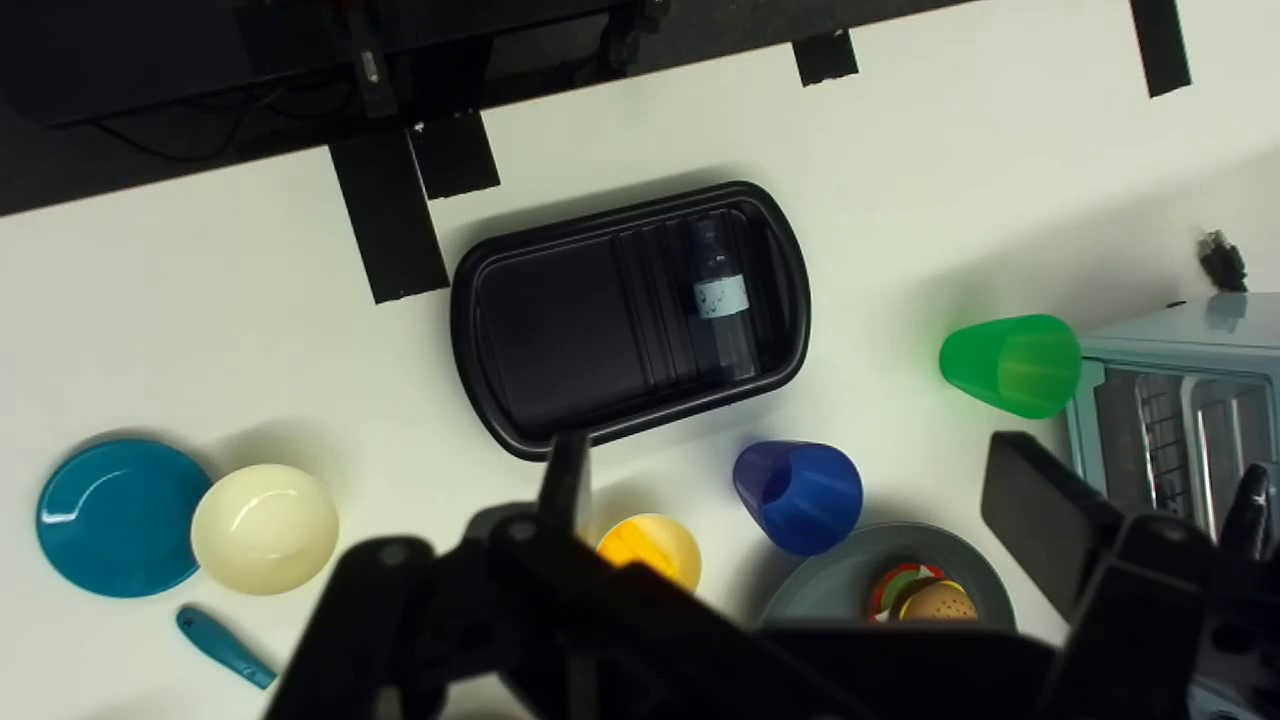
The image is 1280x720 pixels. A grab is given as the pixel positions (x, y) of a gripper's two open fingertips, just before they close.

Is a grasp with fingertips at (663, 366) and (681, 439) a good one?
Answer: Yes

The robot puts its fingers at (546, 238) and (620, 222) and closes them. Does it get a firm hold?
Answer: No

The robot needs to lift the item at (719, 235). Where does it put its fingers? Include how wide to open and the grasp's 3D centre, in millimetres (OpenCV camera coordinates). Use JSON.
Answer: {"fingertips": [[651, 382], [664, 432]], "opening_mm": 38, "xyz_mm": [11, 34, 538]}

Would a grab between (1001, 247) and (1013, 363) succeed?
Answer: No

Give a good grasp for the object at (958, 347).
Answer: [[1004, 421], [1023, 303]]

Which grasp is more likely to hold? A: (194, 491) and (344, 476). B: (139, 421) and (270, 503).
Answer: A

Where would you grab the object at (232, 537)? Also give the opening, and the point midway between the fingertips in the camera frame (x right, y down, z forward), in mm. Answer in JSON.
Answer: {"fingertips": [[210, 480], [336, 551]], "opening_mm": 90, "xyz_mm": [-239, 101, 477]}

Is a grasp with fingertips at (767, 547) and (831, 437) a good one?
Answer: Yes

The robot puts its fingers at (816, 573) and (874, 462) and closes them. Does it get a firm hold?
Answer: No

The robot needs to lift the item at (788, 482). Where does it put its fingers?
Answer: [[765, 546], [826, 434]]

